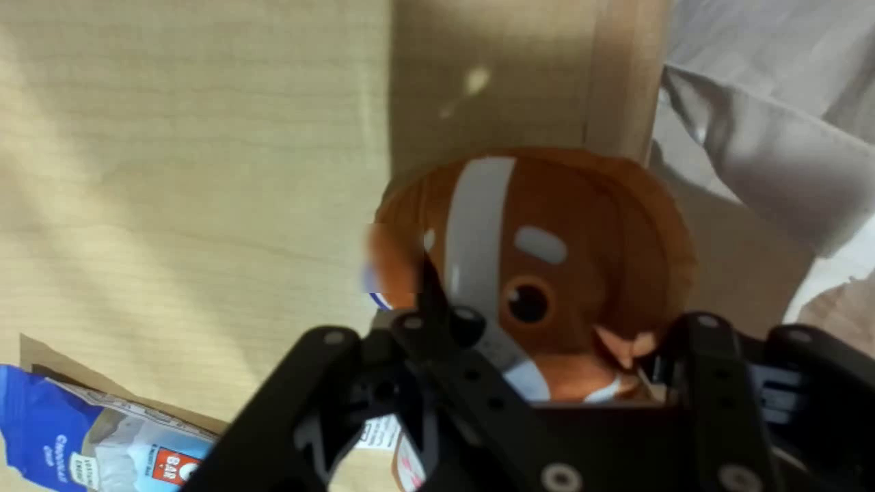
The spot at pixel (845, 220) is 20 mm above the work surface.
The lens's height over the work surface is 170 mm.
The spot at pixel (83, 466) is 19 mm above the work surface.
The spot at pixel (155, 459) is 18 mm above the work surface.
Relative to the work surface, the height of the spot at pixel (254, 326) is 0 mm.
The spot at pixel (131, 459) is 18 mm above the work surface.
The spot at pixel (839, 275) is 17 mm above the work surface.
